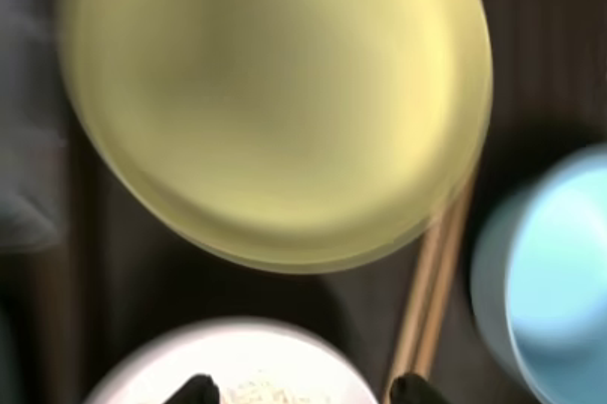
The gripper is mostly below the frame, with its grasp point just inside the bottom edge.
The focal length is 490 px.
wrist camera: gripper needs up or down to point at the yellow plate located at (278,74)?
Up.
Along the gripper's pointing direction, how far is the fingertip plane from the yellow plate?
16.6 cm.
How far apart sideways are the gripper tips and the yellow plate, and in what direction?
1.0 cm left.
